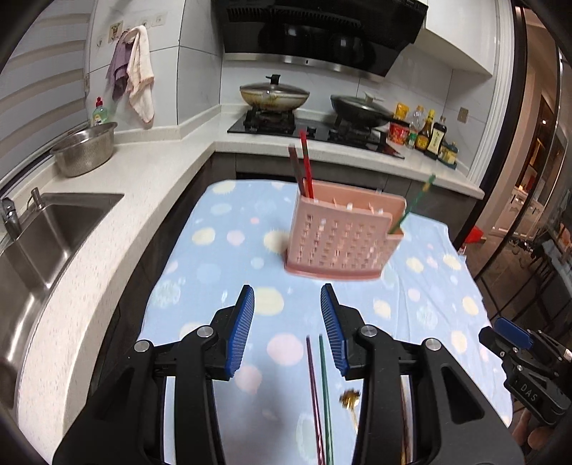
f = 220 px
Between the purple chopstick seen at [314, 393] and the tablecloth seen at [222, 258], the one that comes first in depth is the purple chopstick.
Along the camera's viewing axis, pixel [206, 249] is 0.38 meters out.
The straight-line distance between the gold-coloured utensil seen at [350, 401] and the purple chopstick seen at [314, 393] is 0.05 meters.
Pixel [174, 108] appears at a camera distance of 0.61 meters.
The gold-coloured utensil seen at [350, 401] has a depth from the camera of 0.21 meters.
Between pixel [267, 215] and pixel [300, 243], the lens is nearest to pixel [300, 243].
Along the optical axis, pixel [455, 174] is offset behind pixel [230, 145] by 0.20 meters.
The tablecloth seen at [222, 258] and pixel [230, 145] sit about 0.49 meters from each other.
